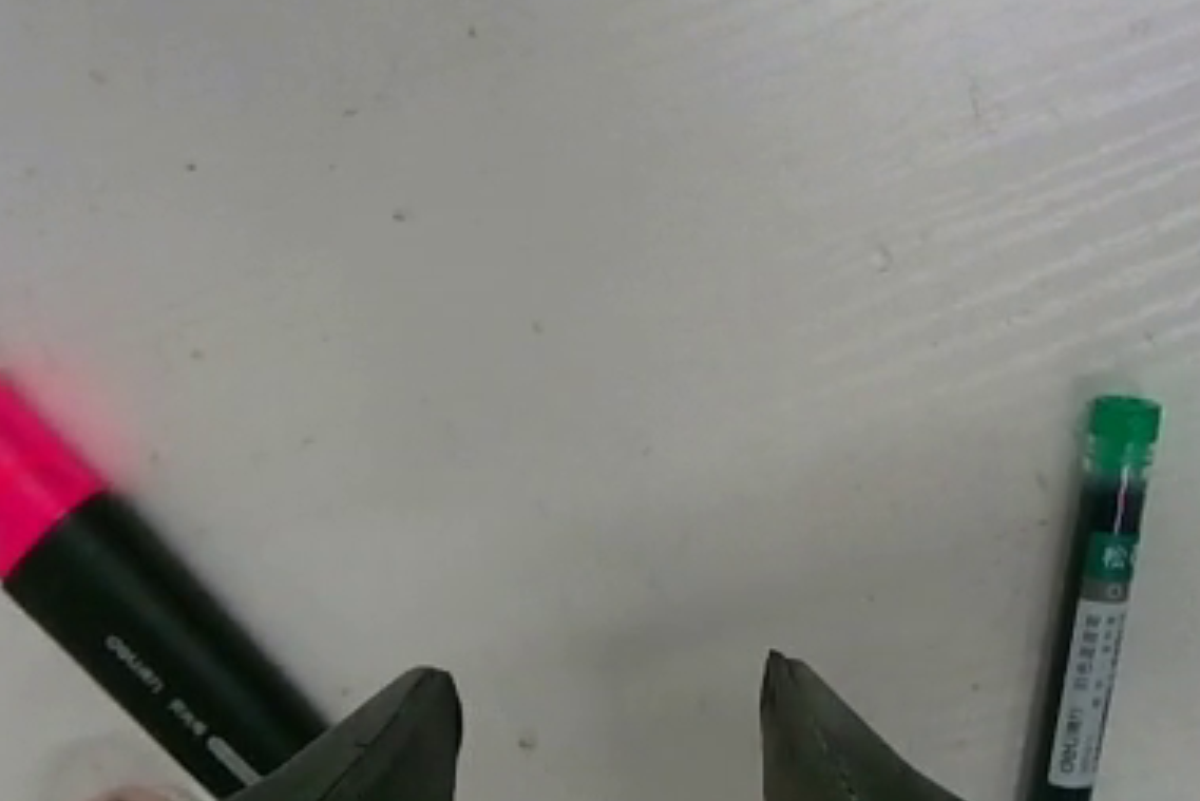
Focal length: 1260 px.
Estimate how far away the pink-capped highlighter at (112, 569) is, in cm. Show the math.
Physical size ~ 2.5 cm
Opposite edges: (47, 631), (151, 533)
Apparent size = sqrt((151 - 47)**2 + (631 - 533)**2) = 143 px
Depth = focal length * physical size / apparent size = 1260 * 2.5 / 143 = 22.0 cm
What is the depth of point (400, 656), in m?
0.220
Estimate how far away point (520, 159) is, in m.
0.192
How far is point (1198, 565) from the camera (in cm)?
18.5
